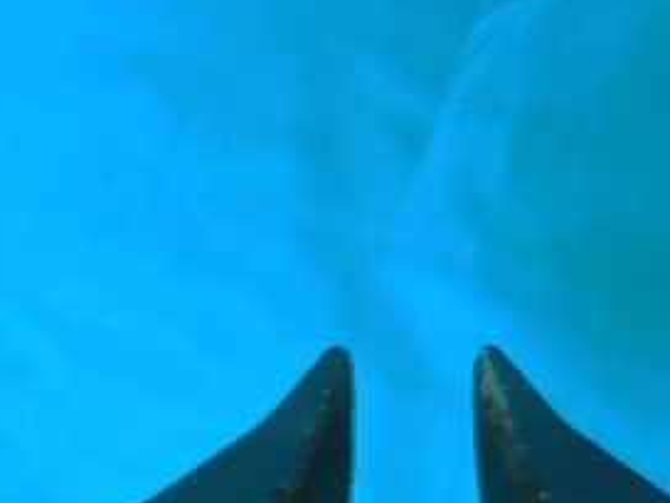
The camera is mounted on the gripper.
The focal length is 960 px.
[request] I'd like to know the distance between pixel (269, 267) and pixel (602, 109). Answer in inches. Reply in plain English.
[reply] About 3.0 in apart.
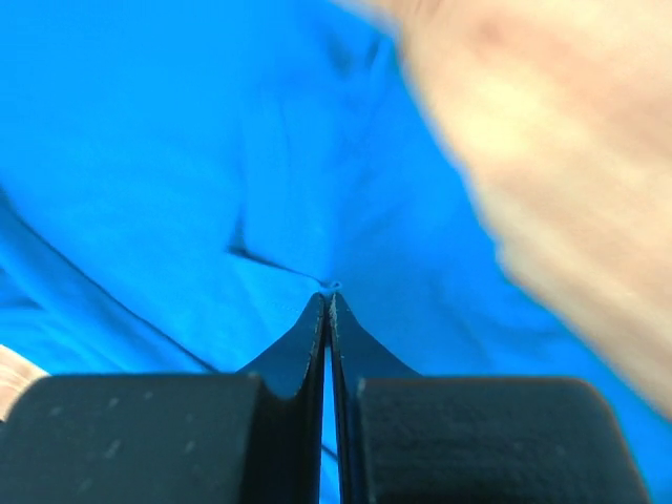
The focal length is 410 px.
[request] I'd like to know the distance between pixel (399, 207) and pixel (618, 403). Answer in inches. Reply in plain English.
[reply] About 6.0 in apart.
